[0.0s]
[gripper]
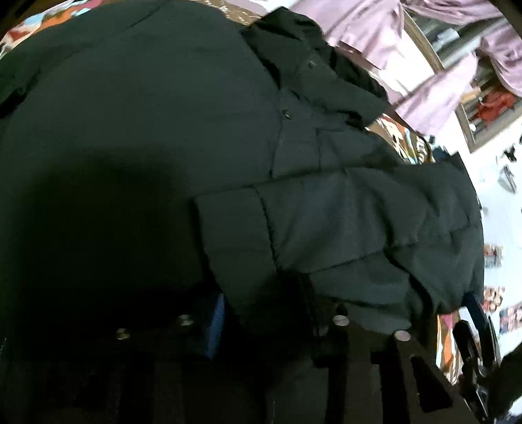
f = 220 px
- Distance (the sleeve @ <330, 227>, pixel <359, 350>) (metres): 0.096
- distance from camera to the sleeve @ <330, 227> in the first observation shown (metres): 0.145
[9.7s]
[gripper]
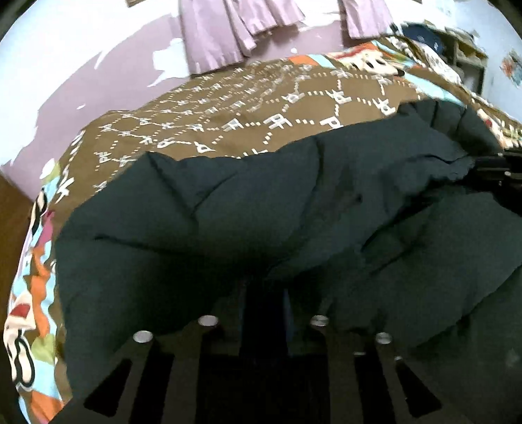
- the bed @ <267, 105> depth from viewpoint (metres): 0.296
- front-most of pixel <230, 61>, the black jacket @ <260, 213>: black jacket @ <260, 213>
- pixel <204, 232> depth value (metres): 0.120
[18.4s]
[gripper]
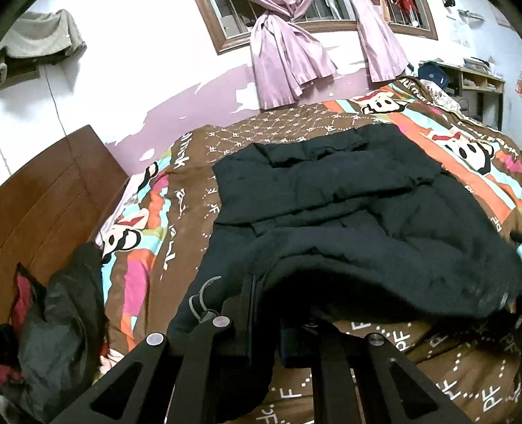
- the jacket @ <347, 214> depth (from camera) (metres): 0.340
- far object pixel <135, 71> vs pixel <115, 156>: pixel <115, 156>
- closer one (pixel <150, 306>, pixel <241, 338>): pixel <241, 338>
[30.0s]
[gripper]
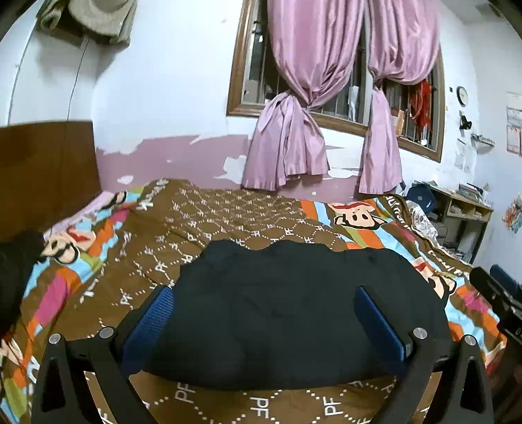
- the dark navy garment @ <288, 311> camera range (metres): 0.270
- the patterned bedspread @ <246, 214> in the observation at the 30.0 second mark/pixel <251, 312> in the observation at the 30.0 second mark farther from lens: patterned bedspread @ <246, 214> in the observation at the 30.0 second mark
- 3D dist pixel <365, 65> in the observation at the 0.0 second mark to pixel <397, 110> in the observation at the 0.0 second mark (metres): 0.317
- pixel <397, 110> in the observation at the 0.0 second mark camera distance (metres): 0.906
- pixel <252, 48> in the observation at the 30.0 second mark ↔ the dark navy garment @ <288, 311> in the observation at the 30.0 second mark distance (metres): 1.415
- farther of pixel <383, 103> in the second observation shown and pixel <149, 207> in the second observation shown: pixel <383, 103> in the second observation shown
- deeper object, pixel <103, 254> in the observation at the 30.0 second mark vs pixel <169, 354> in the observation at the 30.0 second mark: pixel <103, 254> in the observation at the 30.0 second mark
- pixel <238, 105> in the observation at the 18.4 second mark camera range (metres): 1.135
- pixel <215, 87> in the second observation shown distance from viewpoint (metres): 0.536
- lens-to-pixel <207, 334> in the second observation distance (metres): 0.068
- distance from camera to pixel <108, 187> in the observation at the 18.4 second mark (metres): 0.954
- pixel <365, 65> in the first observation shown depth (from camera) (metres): 0.772
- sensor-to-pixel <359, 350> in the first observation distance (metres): 0.058
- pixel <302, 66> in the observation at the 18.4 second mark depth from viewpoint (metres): 0.957
